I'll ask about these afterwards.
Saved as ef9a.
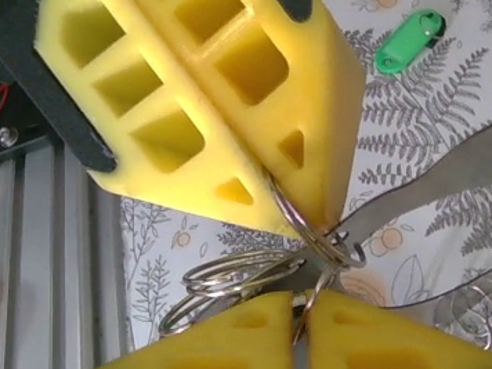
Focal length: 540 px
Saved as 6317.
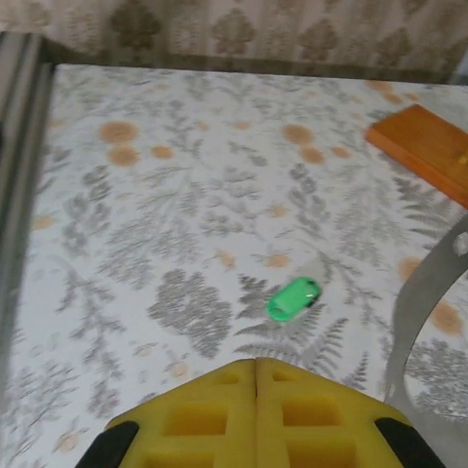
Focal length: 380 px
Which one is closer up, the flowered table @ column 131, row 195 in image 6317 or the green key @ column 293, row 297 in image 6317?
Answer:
The nearer to the camera, of the flowered table @ column 131, row 195 in image 6317 and the green key @ column 293, row 297 in image 6317, is the green key.
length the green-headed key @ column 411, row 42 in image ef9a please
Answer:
Physically, the green-headed key @ column 411, row 42 in image ef9a is about 5.2 cm in length.
